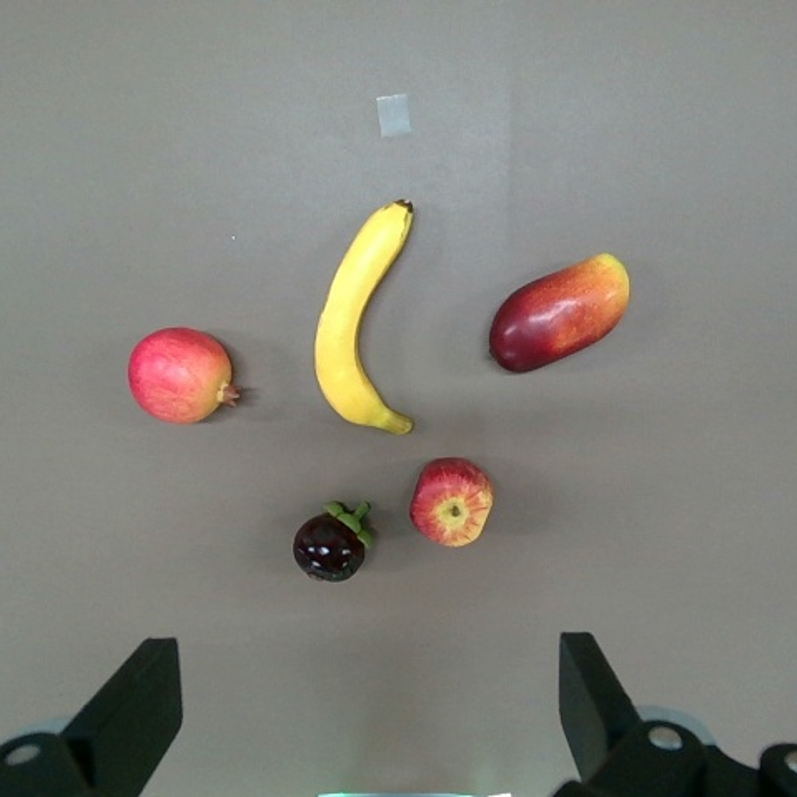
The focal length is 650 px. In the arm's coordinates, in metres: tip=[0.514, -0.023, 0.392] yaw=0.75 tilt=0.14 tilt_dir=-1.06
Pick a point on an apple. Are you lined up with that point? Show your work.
Apple: at (453, 501)
Spot straight below the gripper: (418, 373)
Error right in the image ≈ 0.028 m
Error up in the image ≈ -0.092 m
Image right, in the arm's axes = (cos(yaw), sin(yaw)) = (cos(0.75), sin(0.75)) = (0.732, 0.682)
Image up, in the arm's axes = (-sin(yaw), cos(yaw)) = (-0.682, 0.732)
Move = error right × image right + error up × image up = 0.028 × (0.732, 0.682) + (-0.092) × (-0.682, 0.732) = (0.083, -0.048) m
Target = tip + move = (0.514, -0.023) + (0.083, -0.048) = (0.597, -0.071) m
Length of the move = √(0.083² + (-0.048)²) = 0.096 m
Lined up (within 0.02 m)? 0.096 ≥ 0.02, so no
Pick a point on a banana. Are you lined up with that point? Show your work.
Banana: at (351, 316)
Spot straight below the gripper: (418, 373)
Error right in the image ≈ -0.050 m
Error up in the image ≈ 0.052 m
Image right, in the arm's axes = (cos(yaw), sin(yaw)) = (cos(0.75), sin(0.75)) = (0.732, 0.682)
Image up, in the arm's axes = (-sin(yaw), cos(yaw)) = (-0.682, 0.732)
Move = error right × image right + error up × image up = -0.050 × (0.732, 0.682) + 0.052 × (-0.682, 0.732) = (-0.072, 0.004) m
Target = tip + move = (0.514, -0.023) + (-0.072, 0.004) = (0.442, -0.019) m
Length of the move = √((-0.072)² + 0.004²) = 0.072 m
Lined up (within 0.02 m)? 0.072 ≥ 0.02, so no
